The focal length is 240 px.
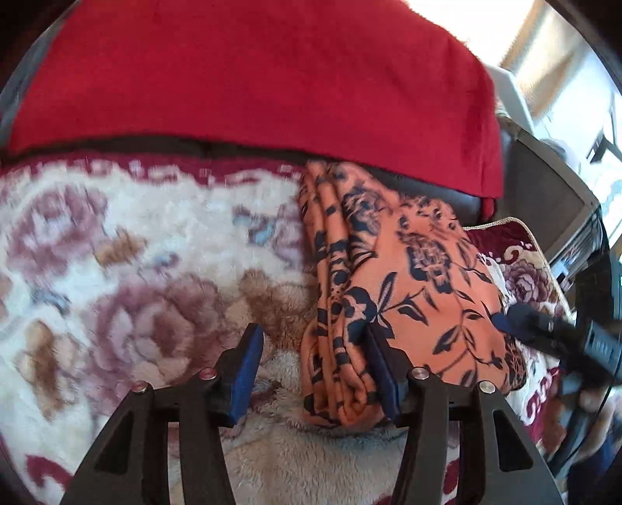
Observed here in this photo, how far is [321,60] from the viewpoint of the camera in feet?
0.913

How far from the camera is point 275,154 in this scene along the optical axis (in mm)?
320

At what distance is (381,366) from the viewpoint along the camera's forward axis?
0.275 ft

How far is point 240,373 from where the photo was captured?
78 millimetres

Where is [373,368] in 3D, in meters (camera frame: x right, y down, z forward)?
(0.026, 0.043, 0.089)

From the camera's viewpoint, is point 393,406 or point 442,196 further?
point 442,196

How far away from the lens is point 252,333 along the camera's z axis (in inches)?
4.07

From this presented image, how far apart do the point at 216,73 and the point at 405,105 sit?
0.327 m

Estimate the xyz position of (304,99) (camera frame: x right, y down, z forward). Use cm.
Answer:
(-0.9, -25.1, 29.9)

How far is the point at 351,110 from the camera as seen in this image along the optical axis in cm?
32.2

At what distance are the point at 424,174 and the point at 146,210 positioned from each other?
1.468 feet

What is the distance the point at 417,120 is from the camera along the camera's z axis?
354mm

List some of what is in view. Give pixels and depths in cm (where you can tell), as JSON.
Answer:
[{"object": "plush floral blanket", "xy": [128, 248]}, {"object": "red cloth", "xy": [252, 73], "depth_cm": 26.3}]

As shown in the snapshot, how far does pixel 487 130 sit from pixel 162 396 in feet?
2.251

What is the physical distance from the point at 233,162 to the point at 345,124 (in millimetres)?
183

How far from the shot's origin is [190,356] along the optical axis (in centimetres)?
11.6

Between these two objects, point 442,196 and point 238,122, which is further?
point 442,196

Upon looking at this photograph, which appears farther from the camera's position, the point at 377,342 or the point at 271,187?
the point at 271,187
